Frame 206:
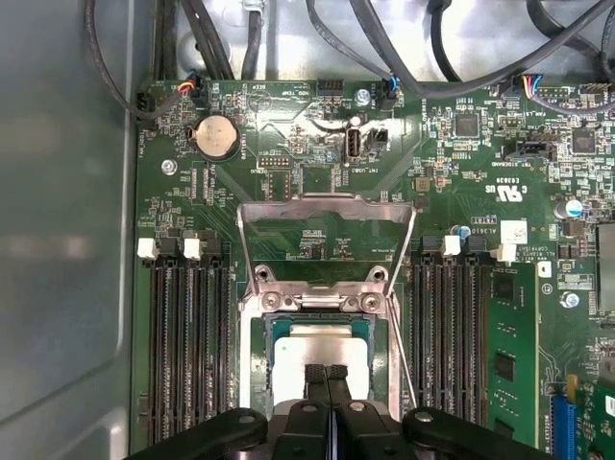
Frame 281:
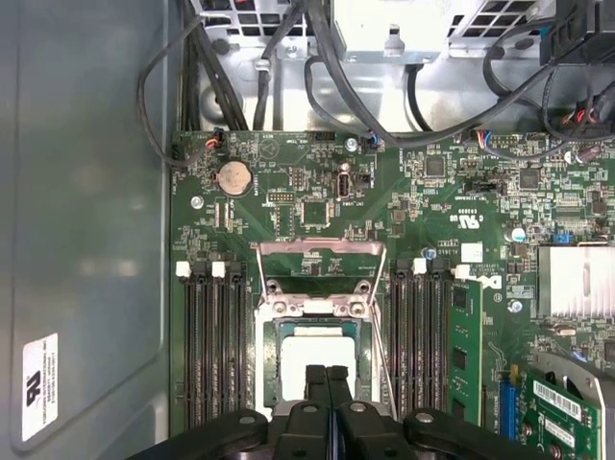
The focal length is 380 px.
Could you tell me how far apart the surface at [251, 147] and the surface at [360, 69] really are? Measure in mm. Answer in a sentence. The straight-line distance between the surface at [251, 147] and the surface at [360, 69] is 89 millimetres.
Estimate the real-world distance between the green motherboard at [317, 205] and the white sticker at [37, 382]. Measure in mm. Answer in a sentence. The distance separating the green motherboard at [317, 205] and the white sticker at [37, 382] is roughly 160 millimetres.
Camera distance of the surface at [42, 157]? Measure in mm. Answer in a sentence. Measured from the camera, the surface at [42, 157] is 121 millimetres away.
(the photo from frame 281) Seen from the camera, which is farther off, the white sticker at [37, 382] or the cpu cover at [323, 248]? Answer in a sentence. Comparing how far the white sticker at [37, 382] and the cpu cover at [323, 248] are from the camera, the farther is the cpu cover.
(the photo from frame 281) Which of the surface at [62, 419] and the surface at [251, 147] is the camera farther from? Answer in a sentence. Between the surface at [62, 419] and the surface at [251, 147], the object deeper in the scene is the surface at [251, 147].
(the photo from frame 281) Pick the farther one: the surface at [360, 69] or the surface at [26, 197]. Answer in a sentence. Ranking the surface at [360, 69] and the surface at [26, 197] by depth, the farther comes out as the surface at [360, 69].
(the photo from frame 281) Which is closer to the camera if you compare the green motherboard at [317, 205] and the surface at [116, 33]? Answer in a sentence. Comparing the green motherboard at [317, 205] with the surface at [116, 33], the nearer to the camera is the surface at [116, 33].
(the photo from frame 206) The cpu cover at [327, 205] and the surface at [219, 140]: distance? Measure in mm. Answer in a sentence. Taking depth into account, the cpu cover at [327, 205] and the surface at [219, 140] are 81 millimetres apart.
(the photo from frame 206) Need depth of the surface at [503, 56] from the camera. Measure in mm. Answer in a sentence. From where the picture was taken, the surface at [503, 56] is about 202 millimetres away.
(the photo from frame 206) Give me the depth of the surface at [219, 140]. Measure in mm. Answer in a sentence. Relative to the camera, the surface at [219, 140] sits at a depth of 181 millimetres.
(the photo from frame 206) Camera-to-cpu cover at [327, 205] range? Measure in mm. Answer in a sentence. Along the camera's viewing axis, the cpu cover at [327, 205] is 125 millimetres out.
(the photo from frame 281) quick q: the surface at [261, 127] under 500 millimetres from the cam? Yes
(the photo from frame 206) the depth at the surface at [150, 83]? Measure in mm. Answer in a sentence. The range from the camera to the surface at [150, 83] is 188 millimetres.
